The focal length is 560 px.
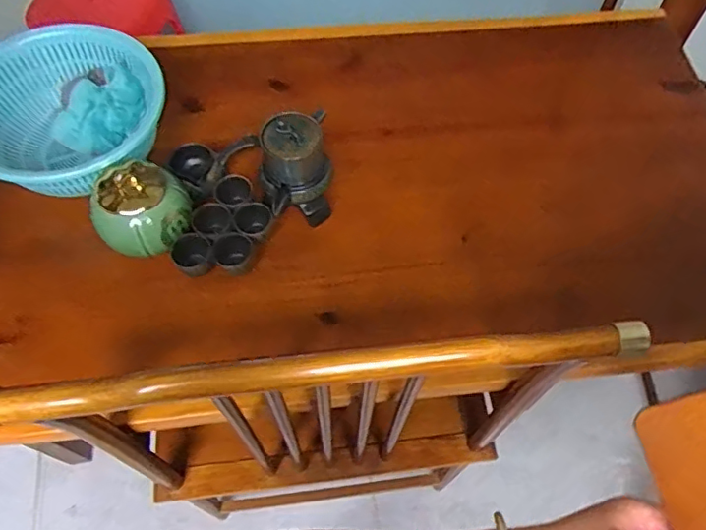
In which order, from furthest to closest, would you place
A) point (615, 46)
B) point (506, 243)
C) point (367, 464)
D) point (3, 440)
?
1. point (615, 46)
2. point (367, 464)
3. point (506, 243)
4. point (3, 440)

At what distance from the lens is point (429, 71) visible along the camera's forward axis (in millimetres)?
1064

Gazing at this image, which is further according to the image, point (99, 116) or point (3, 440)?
point (99, 116)

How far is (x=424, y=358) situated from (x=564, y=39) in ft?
2.814

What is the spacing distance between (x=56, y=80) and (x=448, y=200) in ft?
2.303

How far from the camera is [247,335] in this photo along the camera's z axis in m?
0.791

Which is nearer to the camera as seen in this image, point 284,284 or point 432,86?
point 284,284

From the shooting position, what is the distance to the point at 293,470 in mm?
965

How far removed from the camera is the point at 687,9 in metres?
1.468

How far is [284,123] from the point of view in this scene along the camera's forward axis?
2.536ft

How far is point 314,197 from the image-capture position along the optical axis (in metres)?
0.842

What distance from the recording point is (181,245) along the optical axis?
0.813m

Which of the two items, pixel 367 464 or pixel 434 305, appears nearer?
pixel 434 305

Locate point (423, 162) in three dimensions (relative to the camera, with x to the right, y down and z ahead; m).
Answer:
(0.118, -0.168, 0.946)

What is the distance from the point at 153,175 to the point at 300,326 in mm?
293

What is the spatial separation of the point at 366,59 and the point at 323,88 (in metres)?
0.113

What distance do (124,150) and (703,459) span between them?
794 mm

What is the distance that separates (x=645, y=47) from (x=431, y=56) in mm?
408

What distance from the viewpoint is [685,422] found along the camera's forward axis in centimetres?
31.4

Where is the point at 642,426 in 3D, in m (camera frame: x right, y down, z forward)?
(0.175, 0.098, 0.326)

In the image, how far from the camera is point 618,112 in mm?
968

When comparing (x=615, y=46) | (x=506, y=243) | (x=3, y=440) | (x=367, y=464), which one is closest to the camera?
(x=3, y=440)

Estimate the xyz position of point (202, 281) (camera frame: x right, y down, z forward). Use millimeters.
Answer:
(-217, 26, 814)
